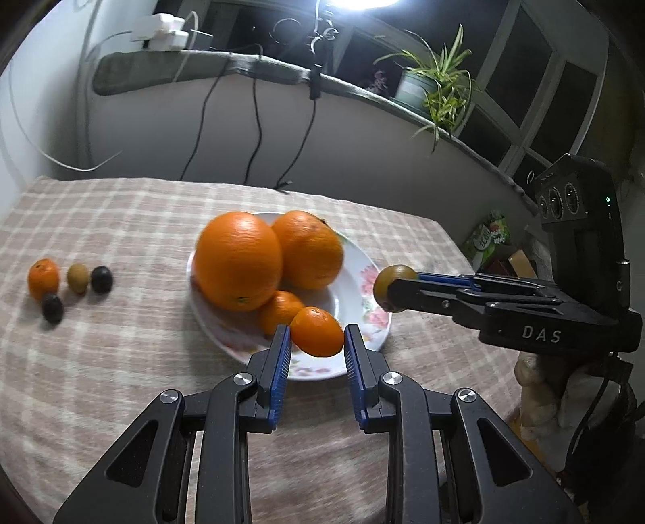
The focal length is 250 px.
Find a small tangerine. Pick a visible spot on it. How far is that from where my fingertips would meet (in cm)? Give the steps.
Where the fingertips would meet: at (317, 332), depth ~ 13.1 cm
Small tangerine: at (278, 310), depth ~ 16.8 cm
Ahead = object depth - fingertip depth = 16.8 - 13.1 = 3.7 cm
Right of the fingertips ~ -2.7 cm
Down from the fingertips ~ -0.5 cm
Distance = sqrt(ahead**2 + right**2 + down**2) = sqrt(3.7**2 + (-2.7)**2 + (-0.5)**2) = 4.6 cm
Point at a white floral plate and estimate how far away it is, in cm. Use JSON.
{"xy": [363, 282], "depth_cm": 24.0}
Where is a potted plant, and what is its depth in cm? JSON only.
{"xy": [431, 87], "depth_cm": 40.0}
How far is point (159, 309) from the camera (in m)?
0.169
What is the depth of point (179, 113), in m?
0.330
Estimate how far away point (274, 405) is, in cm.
7.2
